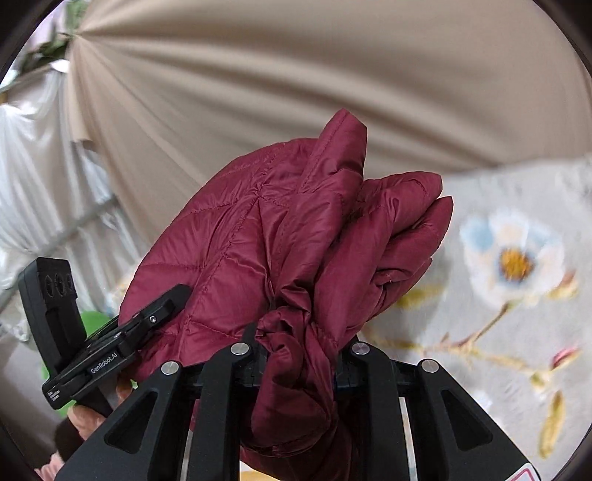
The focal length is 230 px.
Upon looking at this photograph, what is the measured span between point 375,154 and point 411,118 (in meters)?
0.106

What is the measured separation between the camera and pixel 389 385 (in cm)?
6.0

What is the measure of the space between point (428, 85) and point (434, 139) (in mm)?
106

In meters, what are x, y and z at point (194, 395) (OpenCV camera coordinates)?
(-0.036, 0.053, 0.065)

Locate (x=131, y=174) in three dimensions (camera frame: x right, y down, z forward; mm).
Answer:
(-615, -278, 672)

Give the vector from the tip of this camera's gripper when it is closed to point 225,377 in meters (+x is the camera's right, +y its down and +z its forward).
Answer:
(-0.025, 0.008, -0.062)

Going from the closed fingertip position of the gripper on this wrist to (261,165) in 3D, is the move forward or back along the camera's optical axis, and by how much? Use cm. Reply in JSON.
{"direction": "forward", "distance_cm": 4.9}

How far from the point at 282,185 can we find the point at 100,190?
3.067ft

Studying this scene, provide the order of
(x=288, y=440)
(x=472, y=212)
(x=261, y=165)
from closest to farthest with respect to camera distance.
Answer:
(x=288, y=440), (x=261, y=165), (x=472, y=212)

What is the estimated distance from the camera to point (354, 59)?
0.274m

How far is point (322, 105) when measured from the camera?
14.01 inches

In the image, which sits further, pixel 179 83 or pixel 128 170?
pixel 128 170

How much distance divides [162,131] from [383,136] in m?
0.581

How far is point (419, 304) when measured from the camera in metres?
0.253

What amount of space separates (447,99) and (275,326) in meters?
0.435

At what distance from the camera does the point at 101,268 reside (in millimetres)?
654

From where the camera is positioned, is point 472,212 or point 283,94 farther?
point 283,94

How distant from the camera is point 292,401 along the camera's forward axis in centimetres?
6.9

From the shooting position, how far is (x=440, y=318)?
225mm

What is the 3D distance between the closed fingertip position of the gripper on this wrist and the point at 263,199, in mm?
78

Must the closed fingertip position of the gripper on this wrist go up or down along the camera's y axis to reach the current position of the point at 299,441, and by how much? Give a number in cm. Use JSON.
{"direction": "down", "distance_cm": 4.0}

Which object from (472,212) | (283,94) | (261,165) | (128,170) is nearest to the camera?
(261,165)

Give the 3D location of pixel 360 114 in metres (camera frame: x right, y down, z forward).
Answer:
(0.118, -0.238, 0.348)

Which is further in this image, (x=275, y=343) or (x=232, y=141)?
(x=232, y=141)

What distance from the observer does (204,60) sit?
0.344 metres

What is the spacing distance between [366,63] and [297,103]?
0.151 m

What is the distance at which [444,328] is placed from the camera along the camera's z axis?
0.215 meters
